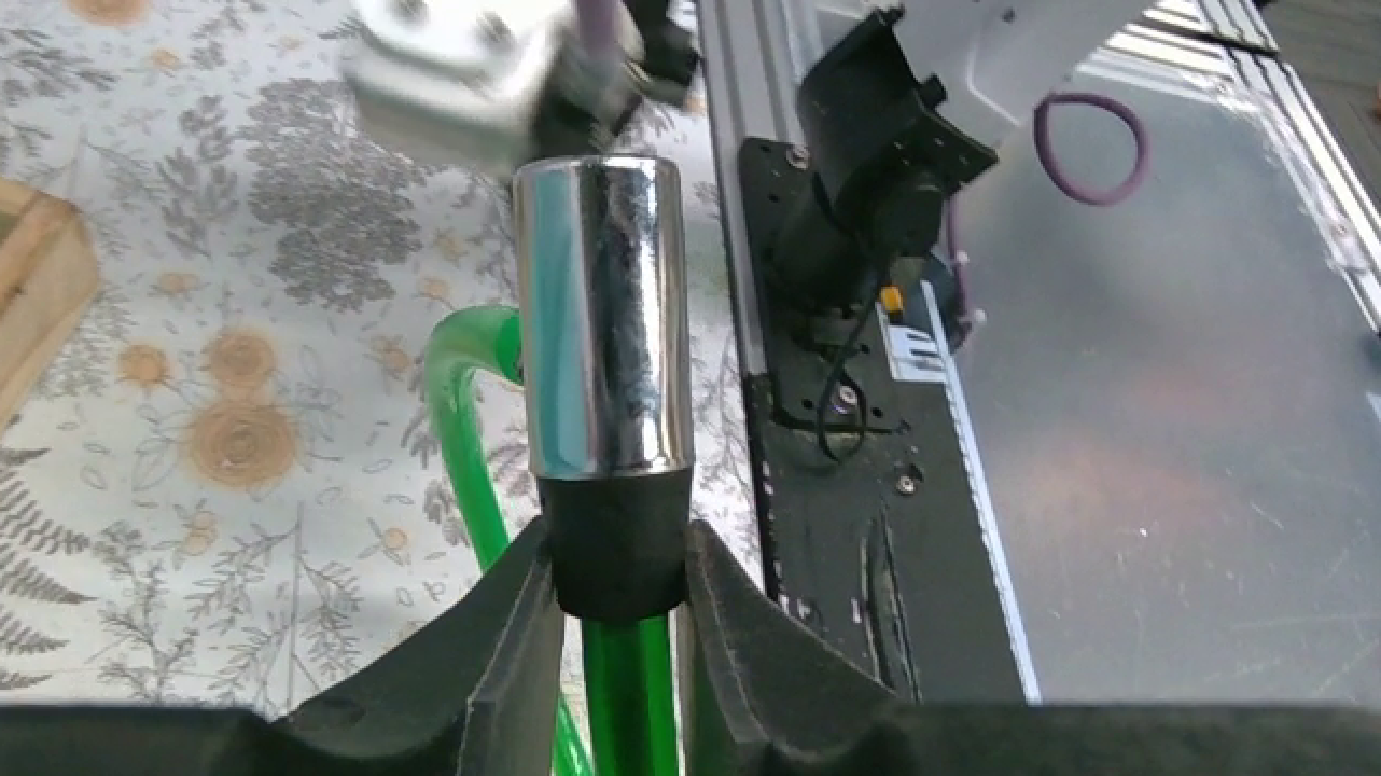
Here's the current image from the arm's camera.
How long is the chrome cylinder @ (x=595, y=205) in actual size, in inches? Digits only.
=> 1.4
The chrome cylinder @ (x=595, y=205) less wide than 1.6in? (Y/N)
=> Y
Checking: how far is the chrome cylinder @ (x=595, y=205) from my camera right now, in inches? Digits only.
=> 4.1
